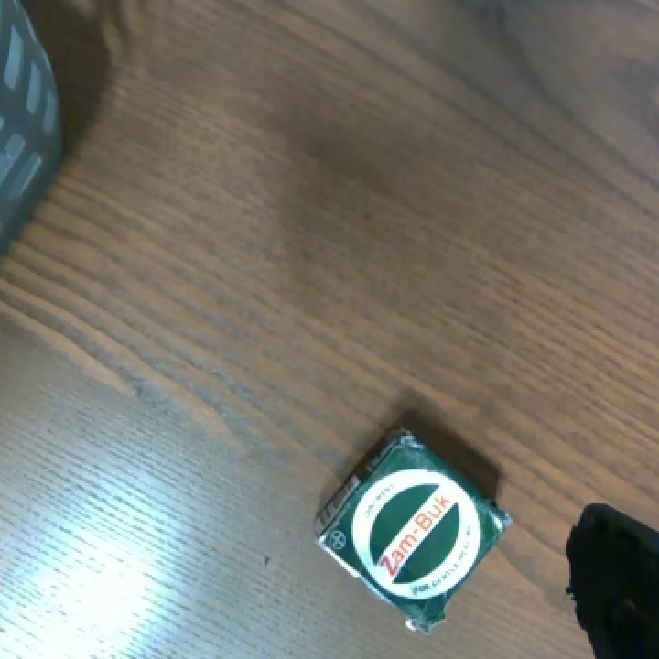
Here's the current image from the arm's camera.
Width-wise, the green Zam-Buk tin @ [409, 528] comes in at 6 centimeters.
